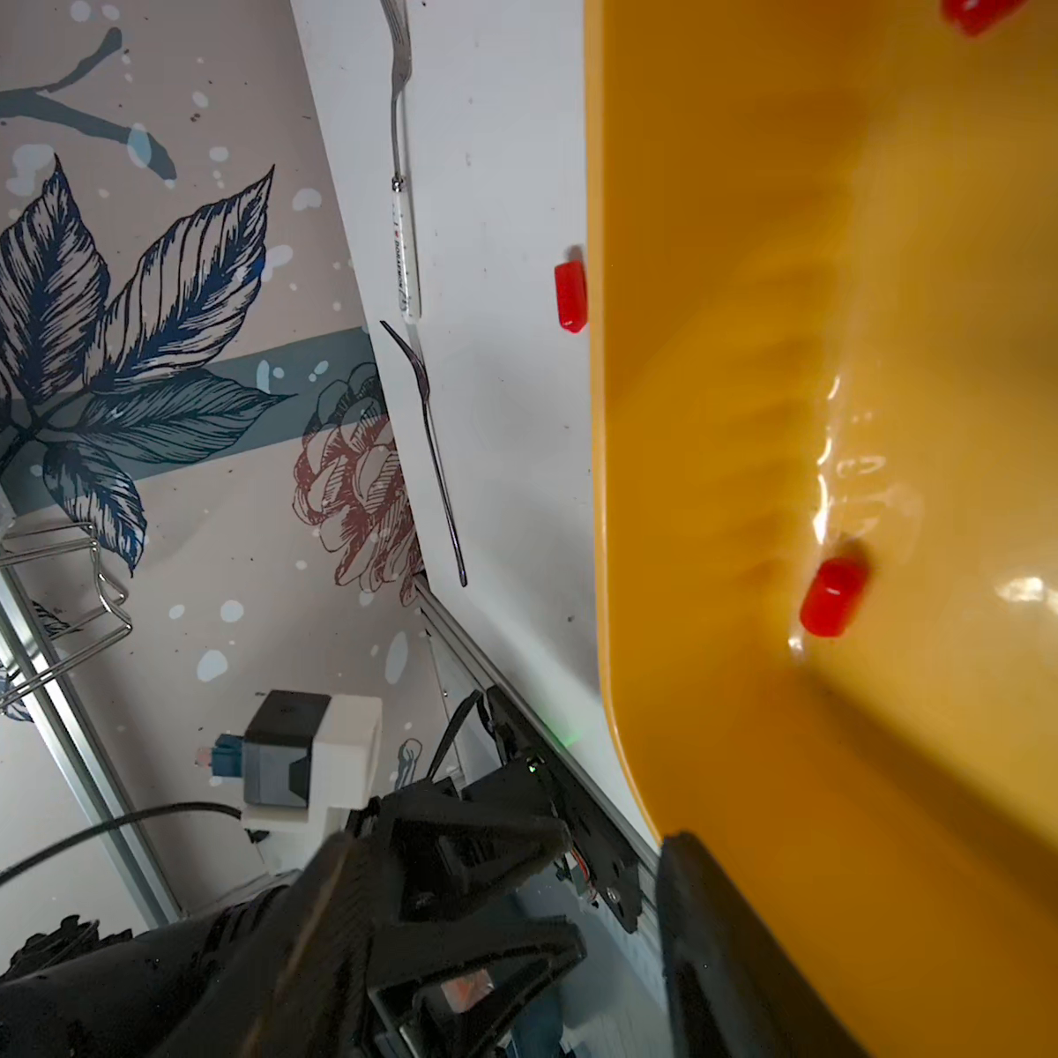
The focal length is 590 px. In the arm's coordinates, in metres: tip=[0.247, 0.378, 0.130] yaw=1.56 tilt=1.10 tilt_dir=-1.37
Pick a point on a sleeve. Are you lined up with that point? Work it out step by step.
Sleeve: at (836, 595)
Going straight down, the gripper lands at: (950, 614)
Error right in the picture ≈ -0.022 m
Error up in the picture ≈ -0.010 m, after correcting for the viewing angle (in raw pixels, the point is above the landing spot)
Picture right, in the arm's axes = (cos(yaw), sin(yaw)) = (cos(1.56), sin(1.56)) = (0.011, 1.000)
Picture up, in the arm's axes = (-sin(yaw), cos(yaw)) = (-1.000, 0.011)
Move = error right · picture right + error up · picture up = -0.022 · (0.011, 1.000) + (-0.010) · (-1.000, 0.011) = (0.010, -0.022) m
New position = tip + move = (0.247, 0.378) + (0.010, -0.022) = (0.257, 0.356) m
Distance to move = √(0.010² + (-0.022)²) = 0.024 m
Lined up (within 0.02 m)? 0.024 ≥ 0.02, so no
